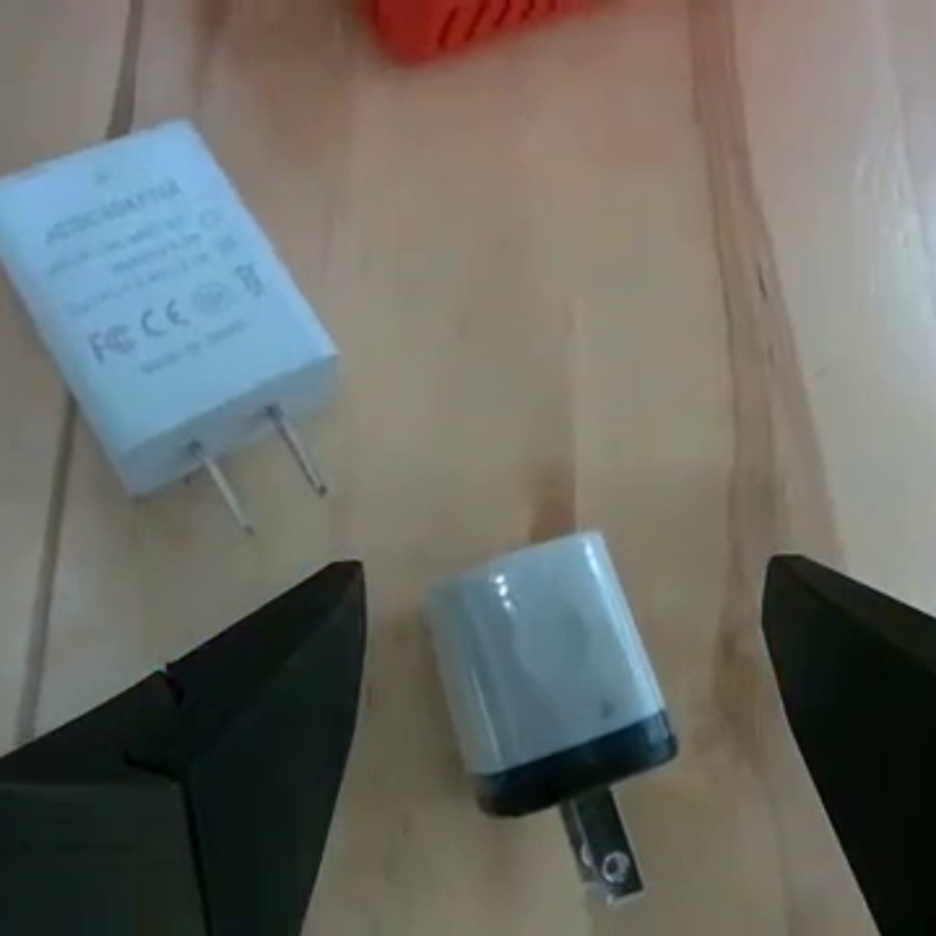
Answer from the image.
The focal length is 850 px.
Where does the small grey charger at (549, 669) sit laterally compared with the fingertips (mm)? Positive means right.
-5
Which way should the end effector shift to line up with the white charger at (157, 297), left or right?
left
For the hand to aim right at the white charger at (157, 297), up or down according to its camera?
up
how much further forward from the gripper tips to the small grey charger at (549, 669)
Report lengths in mm.
9
